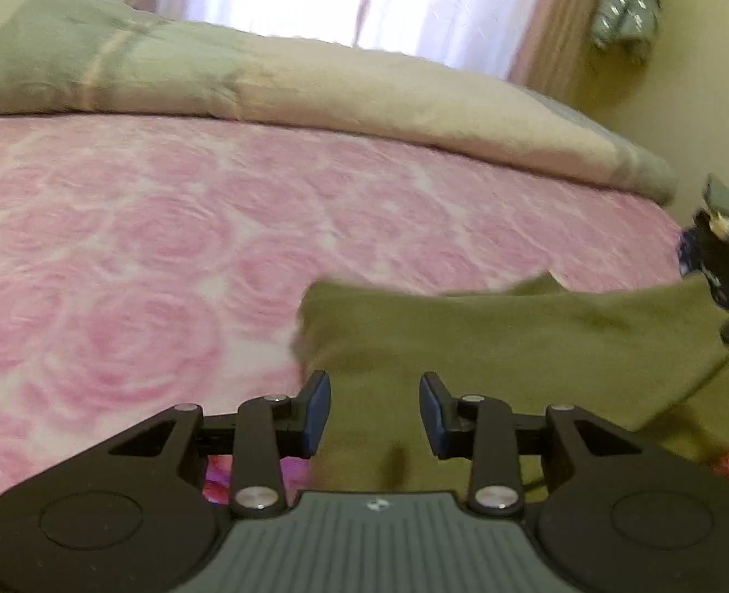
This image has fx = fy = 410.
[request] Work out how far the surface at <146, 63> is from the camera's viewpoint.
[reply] 52.7 centimeters.
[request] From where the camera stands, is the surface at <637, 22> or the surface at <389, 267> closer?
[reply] The surface at <389, 267>.
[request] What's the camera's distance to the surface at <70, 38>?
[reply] 49.8 centimeters.
